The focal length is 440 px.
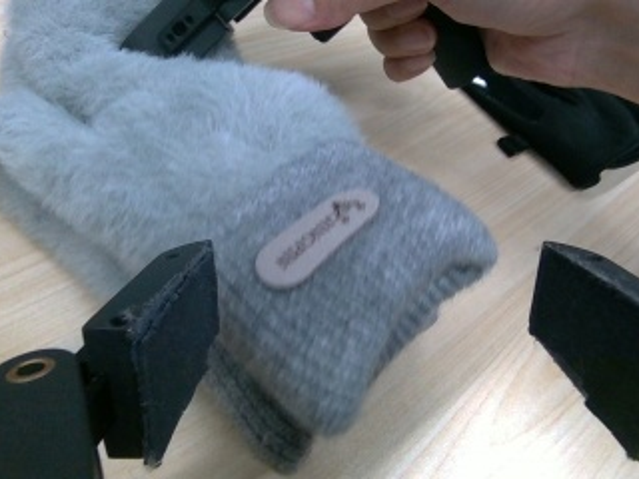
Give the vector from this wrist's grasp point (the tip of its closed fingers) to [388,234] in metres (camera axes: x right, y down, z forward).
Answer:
(0.007, -0.009, 0.020)

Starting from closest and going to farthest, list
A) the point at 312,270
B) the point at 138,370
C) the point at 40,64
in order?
the point at 138,370 → the point at 312,270 → the point at 40,64

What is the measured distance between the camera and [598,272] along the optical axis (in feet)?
0.252

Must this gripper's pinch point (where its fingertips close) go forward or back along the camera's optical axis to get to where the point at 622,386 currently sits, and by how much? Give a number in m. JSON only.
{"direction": "back", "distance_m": 0.042}

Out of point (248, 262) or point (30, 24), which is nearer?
point (248, 262)

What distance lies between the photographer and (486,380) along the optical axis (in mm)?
174

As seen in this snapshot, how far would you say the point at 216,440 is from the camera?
0.145 m

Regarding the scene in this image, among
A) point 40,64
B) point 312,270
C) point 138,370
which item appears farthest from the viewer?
point 40,64

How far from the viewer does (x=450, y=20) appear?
0.606 feet

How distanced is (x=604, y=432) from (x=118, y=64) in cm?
24.5

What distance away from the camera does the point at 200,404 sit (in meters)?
0.150

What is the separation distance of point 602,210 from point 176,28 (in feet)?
0.789

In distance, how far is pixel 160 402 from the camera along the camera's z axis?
7.2 centimetres

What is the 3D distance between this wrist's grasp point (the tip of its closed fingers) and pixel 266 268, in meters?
0.036

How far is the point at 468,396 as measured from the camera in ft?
0.553

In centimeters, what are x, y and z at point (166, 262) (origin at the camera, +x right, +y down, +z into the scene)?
(-3.0, 0.5, 8.8)

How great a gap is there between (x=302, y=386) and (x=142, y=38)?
148 millimetres

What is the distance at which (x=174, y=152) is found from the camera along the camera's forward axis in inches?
6.27

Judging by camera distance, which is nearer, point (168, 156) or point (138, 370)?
point (138, 370)

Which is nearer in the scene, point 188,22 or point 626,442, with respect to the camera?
point 626,442

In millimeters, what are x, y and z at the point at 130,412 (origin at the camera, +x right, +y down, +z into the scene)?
(-29, 27, 68)

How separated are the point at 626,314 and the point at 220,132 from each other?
0.448 feet

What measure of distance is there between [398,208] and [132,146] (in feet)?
0.329

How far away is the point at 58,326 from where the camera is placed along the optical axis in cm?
15.6

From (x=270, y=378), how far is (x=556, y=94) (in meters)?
0.264

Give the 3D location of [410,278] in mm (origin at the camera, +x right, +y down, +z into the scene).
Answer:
(27, 12, 129)

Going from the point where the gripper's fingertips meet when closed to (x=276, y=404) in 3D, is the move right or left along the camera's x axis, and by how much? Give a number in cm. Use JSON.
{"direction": "left", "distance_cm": 2.8}
